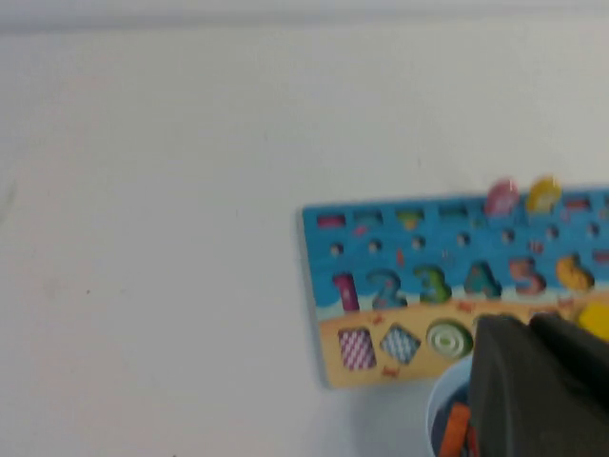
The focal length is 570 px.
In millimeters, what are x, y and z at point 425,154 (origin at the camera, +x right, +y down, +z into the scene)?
(119, -76, 541)

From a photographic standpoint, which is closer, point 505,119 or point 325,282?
point 325,282

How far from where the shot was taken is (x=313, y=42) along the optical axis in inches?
25.07

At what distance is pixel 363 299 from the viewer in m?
0.44

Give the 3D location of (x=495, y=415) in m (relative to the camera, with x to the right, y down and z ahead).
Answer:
(0.034, 0.031, 0.101)

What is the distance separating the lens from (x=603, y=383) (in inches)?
3.50

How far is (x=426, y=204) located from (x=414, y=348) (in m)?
0.14

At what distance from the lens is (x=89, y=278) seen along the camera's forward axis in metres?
0.45

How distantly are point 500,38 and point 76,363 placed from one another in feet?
1.81

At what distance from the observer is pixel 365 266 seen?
1.504ft

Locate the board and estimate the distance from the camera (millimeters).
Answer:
(400, 248), 471 millimeters

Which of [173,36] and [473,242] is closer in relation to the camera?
[473,242]

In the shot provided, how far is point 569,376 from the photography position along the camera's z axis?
0.09 metres

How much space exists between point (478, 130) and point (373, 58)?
0.14m

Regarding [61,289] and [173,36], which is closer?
[61,289]

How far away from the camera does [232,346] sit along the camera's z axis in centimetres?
42.5

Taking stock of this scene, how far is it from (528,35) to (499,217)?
0.921 feet

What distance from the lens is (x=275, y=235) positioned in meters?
0.48
